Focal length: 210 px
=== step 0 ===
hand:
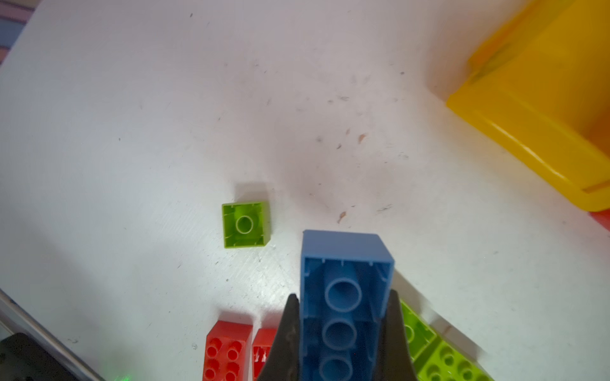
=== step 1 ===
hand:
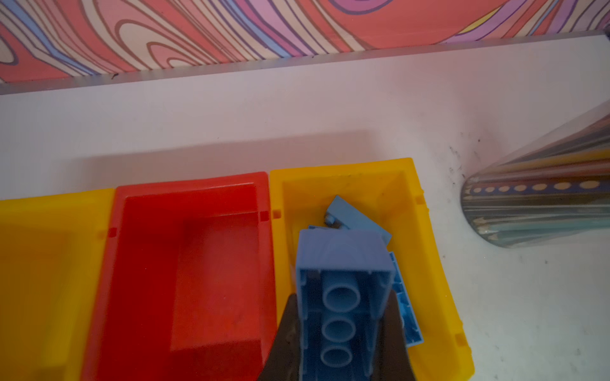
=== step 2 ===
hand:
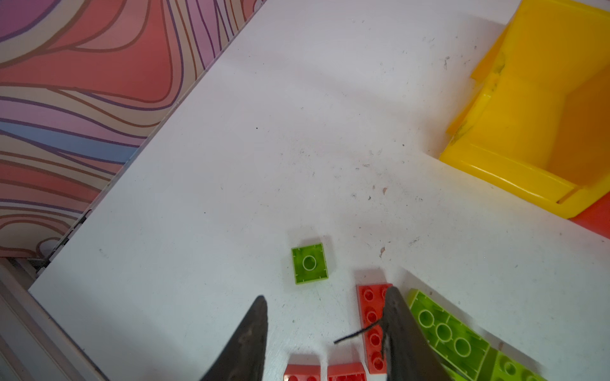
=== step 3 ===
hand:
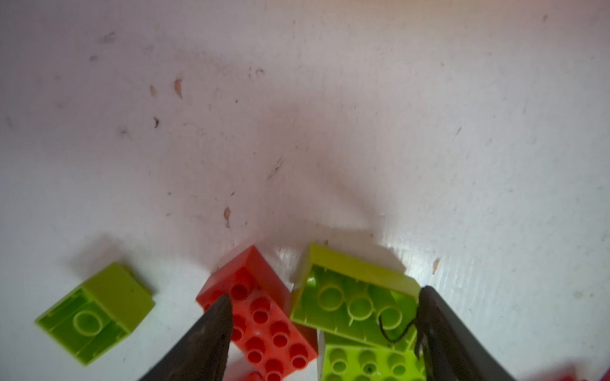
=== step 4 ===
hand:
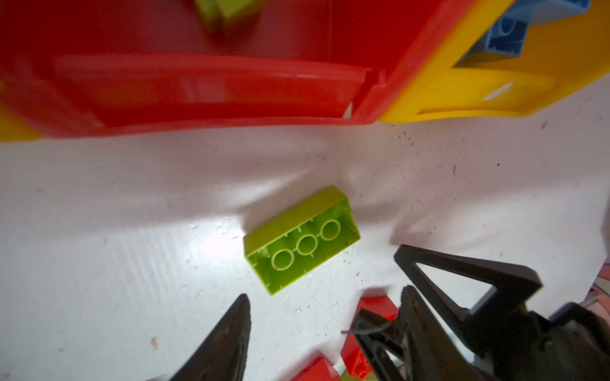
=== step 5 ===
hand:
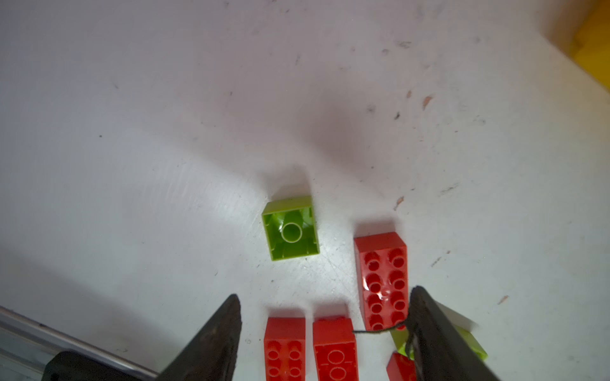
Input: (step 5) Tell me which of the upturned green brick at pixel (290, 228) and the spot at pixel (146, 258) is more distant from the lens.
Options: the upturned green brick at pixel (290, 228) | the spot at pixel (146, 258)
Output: the spot at pixel (146, 258)
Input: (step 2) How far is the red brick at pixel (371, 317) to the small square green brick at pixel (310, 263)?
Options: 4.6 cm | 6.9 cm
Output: 6.9 cm
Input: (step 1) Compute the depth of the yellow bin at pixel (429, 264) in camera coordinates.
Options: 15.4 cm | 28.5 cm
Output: 15.4 cm
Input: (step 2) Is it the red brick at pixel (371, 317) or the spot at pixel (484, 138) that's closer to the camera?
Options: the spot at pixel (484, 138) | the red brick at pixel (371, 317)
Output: the red brick at pixel (371, 317)
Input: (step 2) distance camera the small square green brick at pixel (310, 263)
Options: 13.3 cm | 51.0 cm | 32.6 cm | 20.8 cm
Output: 20.8 cm
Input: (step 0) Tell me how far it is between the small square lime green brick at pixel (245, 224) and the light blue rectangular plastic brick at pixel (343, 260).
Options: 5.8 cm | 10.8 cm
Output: 10.8 cm
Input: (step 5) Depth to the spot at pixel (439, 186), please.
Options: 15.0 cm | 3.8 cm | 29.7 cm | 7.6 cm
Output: 15.0 cm
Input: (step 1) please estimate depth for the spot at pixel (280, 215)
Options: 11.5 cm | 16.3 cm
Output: 16.3 cm
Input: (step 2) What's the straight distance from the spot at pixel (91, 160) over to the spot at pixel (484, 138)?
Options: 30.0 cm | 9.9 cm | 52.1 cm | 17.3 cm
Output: 52.1 cm
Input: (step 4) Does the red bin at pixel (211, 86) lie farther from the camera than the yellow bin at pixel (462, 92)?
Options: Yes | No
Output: No
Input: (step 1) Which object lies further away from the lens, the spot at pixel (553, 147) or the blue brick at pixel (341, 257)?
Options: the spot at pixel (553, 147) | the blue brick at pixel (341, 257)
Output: the spot at pixel (553, 147)
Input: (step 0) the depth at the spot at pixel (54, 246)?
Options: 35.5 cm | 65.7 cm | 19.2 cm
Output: 19.2 cm
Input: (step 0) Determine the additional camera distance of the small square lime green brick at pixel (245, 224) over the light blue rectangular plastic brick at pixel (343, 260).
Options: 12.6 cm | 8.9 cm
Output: 8.9 cm
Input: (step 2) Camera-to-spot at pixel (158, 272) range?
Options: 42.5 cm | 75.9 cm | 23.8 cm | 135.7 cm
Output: 23.8 cm
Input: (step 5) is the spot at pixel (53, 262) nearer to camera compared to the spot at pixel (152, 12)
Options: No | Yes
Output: No
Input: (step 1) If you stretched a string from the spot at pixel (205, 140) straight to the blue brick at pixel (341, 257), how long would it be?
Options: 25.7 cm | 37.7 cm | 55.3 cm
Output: 25.7 cm
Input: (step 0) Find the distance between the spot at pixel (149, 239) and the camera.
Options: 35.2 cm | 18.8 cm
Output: 18.8 cm
